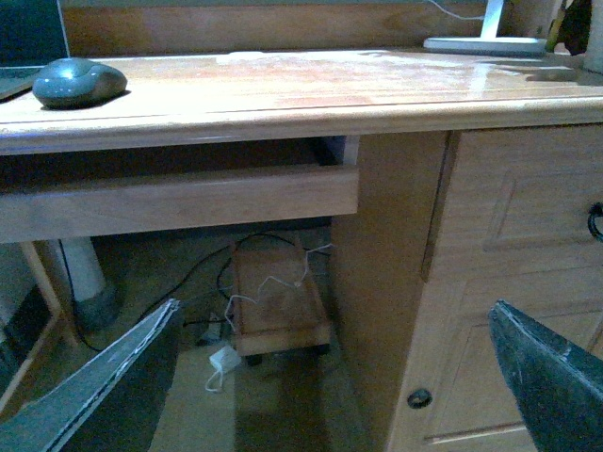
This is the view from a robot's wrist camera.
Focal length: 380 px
Of the low wooden box and the mouse, which one is farther from the camera?
low wooden box
Estimate the actual length of the mouse. Answer in cm. Number only.
7.9
Estimate the true distance between the mouse located at (79, 81) and the low wooden box located at (278, 300). Answer in cm. Number only.
81.5
